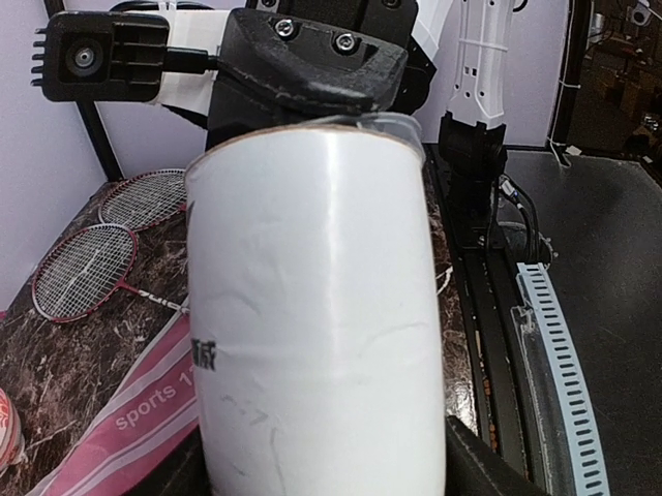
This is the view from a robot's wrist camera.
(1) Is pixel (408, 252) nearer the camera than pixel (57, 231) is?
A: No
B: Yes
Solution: B: Yes
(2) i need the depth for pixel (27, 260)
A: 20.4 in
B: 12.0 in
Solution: A: 20.4 in
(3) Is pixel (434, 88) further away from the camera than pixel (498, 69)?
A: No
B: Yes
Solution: B: Yes
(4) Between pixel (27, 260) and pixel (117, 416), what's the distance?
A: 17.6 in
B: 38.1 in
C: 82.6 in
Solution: A: 17.6 in
